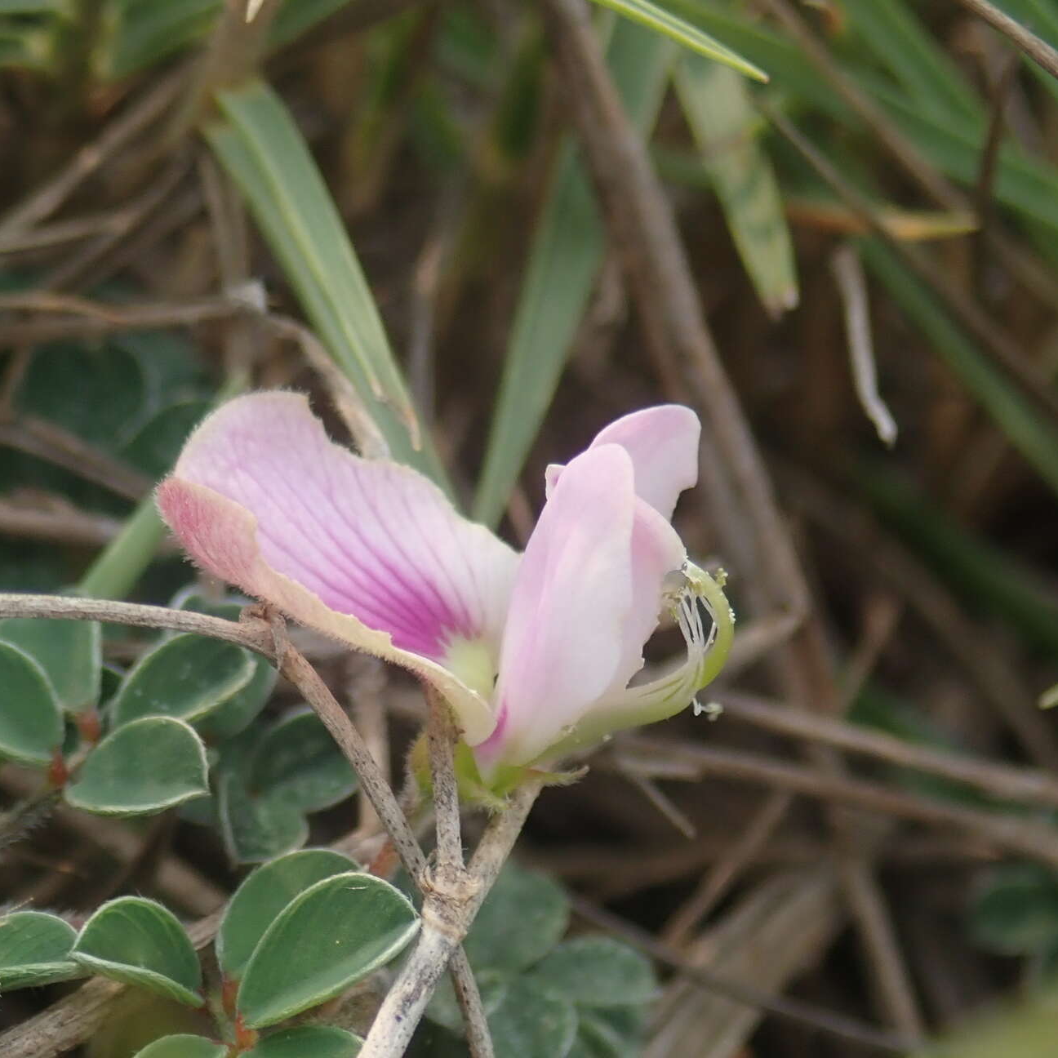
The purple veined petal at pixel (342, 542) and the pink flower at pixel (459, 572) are 0.2 inches apart.
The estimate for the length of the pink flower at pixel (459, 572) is 0.8 inches.
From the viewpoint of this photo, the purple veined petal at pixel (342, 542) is 3.4 inches away.
